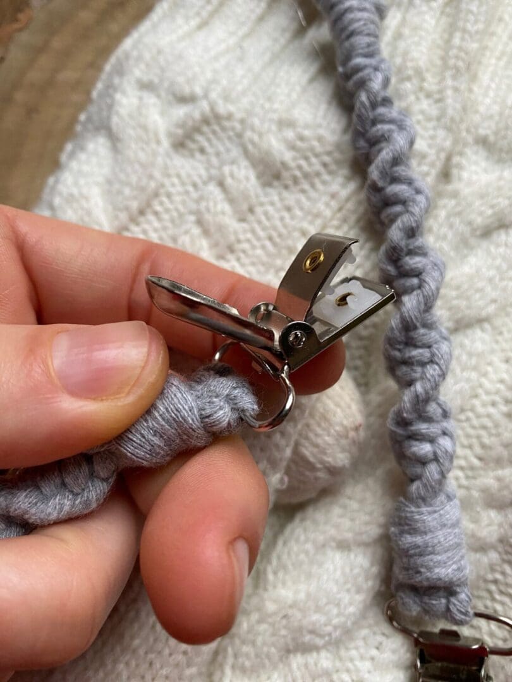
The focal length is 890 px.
the second metal clip at (x=288, y=315) depth (from camera) = 0.138 meters
